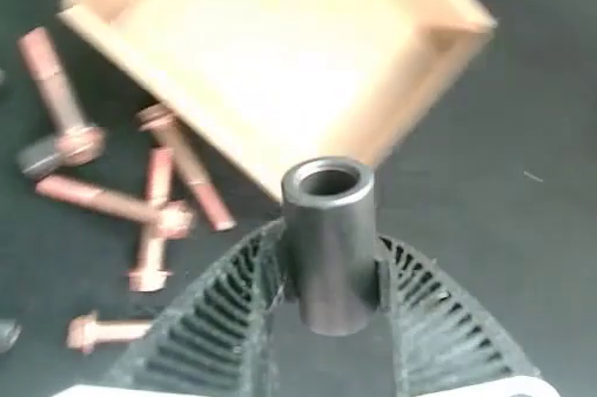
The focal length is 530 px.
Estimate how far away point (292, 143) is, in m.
0.31
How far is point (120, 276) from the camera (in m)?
0.28
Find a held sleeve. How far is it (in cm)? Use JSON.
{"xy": [328, 206], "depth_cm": 10.8}
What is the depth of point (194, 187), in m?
0.29
